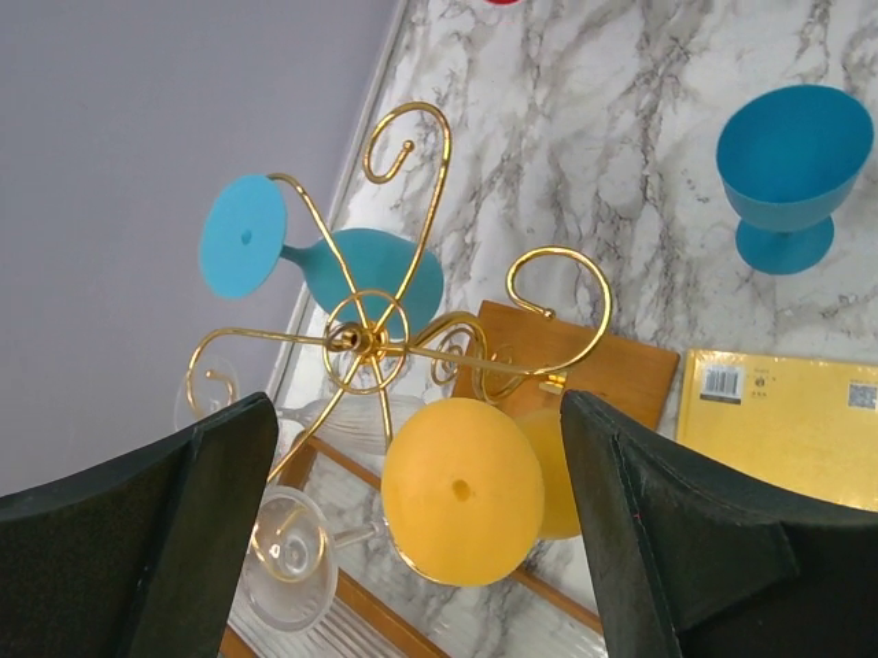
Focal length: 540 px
Tell me whether the yellow booklet sits left of the fingers. Format: JSON
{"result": false}
How far to the left or right of where the gripper is pointing is the barcode sticker located at <723, 380> (cm)? Format: JSON Positive means left.
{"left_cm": -25.4}
